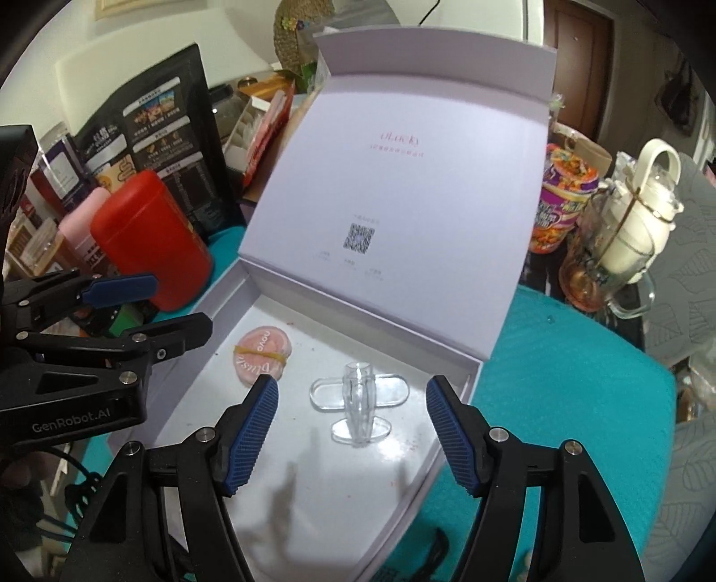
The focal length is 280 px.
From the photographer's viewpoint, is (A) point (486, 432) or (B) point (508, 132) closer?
(A) point (486, 432)

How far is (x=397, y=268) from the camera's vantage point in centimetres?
17.8

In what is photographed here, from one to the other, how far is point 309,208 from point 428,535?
10.46 inches

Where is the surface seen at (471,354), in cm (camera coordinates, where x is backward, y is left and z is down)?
(-15.7, -7.4, 3.0)

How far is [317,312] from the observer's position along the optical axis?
0.23 meters

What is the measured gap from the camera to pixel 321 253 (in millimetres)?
200

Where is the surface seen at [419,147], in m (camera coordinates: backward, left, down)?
(-0.179, -0.050, -0.119)

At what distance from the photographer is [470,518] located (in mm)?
143

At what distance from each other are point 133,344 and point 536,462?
0.15 m

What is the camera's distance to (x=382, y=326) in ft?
0.62

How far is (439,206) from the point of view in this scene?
0.17 m

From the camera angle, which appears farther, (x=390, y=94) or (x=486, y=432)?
(x=390, y=94)

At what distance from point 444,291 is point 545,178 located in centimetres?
18.1

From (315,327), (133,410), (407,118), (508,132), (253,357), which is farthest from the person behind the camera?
(315,327)

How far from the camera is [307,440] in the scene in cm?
19.3

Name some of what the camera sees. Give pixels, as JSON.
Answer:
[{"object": "clear hair clip", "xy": [359, 402]}]

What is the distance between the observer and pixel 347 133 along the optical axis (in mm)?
203

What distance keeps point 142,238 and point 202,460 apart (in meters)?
0.25
